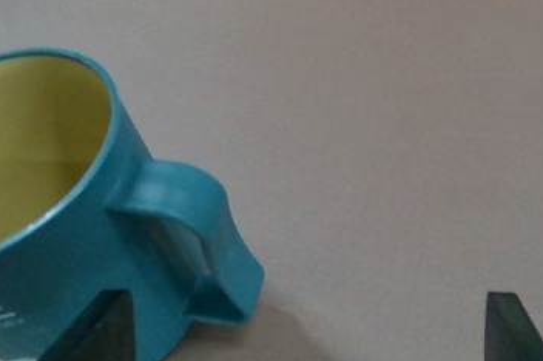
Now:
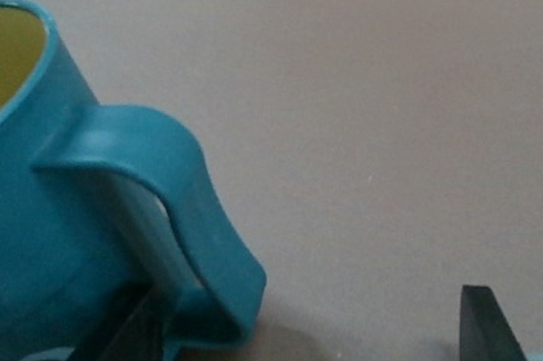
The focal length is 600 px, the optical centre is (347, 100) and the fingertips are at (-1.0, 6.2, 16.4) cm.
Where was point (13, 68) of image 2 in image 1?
[75, 108]
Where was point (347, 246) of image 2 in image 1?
[327, 245]
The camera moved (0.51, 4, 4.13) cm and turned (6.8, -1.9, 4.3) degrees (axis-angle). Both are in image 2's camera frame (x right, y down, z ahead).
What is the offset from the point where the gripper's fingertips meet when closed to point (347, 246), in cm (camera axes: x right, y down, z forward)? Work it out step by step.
Match in image 1: (327, 245)
Lens distortion: small
Without the rotation = (327, 245) rotated by (-6.8, 1.9, -4.3) degrees = (361, 323)
Shift in y = 323 - 246 = 77 px
Pixels from centre = 323 - 100 = 223 px
Depth = (focal length · move down - pixels from centre · move ahead) / shift = (600 · 4 - 223 · 4.13) / 77 = (2400 - 920.99) / 77 = 1479.01 / 77 = 19.2 cm
Right of the camera = (x - centre x) · depth / focal length = (347 - 347) · 19.2 / 600 = 0.0 cm
Down from the camera = (y - centre y) · depth / focal length = (246 - 100) · 19.2 / 600 = 4.7 cm
From the fingertips = (right, down, depth) - fingertips = (0.0, 4.7, 19.2) - (-1.0, 6.2, 16.4) = (1.0, -1.5, 2.8) cm
Is that point where the fingertips would close? no
